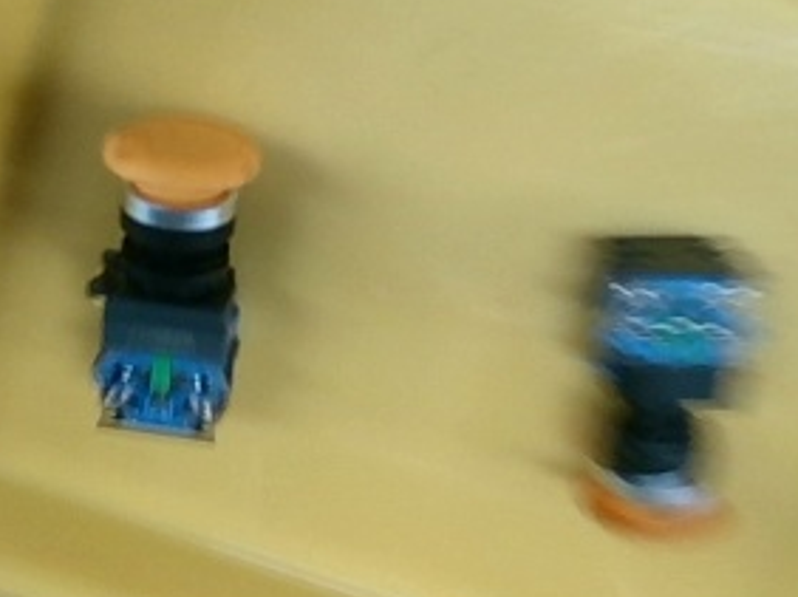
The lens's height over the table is 276 millimeters.
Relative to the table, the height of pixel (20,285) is 0 millimeters.
